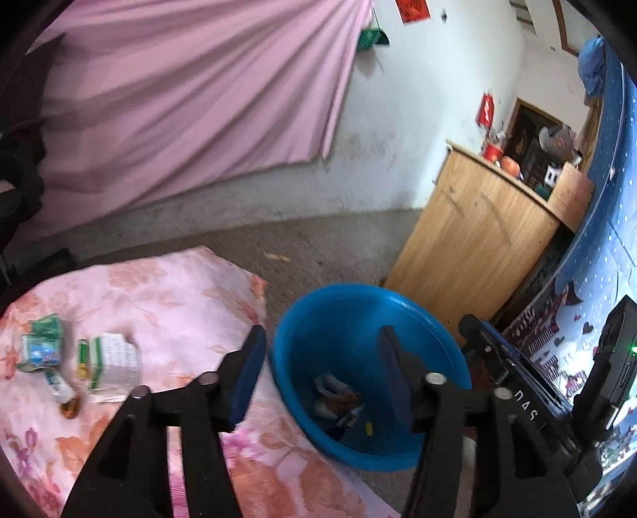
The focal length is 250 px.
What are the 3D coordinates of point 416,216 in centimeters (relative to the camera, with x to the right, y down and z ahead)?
(84.6, -45.2, 200.2)

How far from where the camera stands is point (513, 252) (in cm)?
52.6

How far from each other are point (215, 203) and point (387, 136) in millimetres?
1127

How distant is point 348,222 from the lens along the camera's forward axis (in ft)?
5.074

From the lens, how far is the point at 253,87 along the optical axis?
0.716 metres

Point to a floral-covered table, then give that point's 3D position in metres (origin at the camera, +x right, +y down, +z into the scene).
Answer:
[171, 290], at (-0.163, 0.024, 0.233)

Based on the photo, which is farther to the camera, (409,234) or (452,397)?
(409,234)

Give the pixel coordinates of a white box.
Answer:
(118, 359)

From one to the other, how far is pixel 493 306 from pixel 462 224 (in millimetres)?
270

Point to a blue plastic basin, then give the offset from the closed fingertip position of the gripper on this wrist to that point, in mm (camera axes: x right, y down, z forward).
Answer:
(319, 319), offset (-1, 38, 217)

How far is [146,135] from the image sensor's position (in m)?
0.606

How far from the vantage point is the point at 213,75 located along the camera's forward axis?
0.612 m

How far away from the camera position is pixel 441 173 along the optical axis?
2.119 ft

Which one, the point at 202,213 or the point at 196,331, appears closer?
the point at 196,331

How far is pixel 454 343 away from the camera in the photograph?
1.044 ft

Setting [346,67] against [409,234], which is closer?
[346,67]

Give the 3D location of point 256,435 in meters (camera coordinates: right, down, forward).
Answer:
(-0.047, 0.123, 0.146)

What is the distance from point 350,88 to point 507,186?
931 mm

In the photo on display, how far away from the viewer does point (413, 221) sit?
1905 mm

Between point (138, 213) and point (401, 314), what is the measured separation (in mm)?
1051
